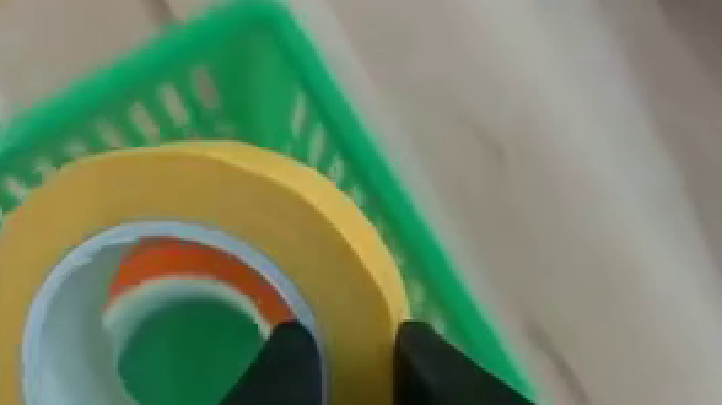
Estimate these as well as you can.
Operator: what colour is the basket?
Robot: The basket is green.
Operator: For this image, determine the depth of pixel column 627, row 362. In mm, please. Roughly is fine.
Robot: 190
Operator: Check: pixel column 539, row 25 nearer than 300 mm to camera?
Robot: yes
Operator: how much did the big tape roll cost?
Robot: I can't tell the price of the roll from a photo.
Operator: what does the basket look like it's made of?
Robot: Plastic, by the look of it
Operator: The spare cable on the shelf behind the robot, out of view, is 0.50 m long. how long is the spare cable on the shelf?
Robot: The spare cable is 0.50 m long.
Operator: How far off is the orange-red tape roll seen at column 168, row 268 from whoever took this picture in mm? Roughly is fine.
Robot: 114
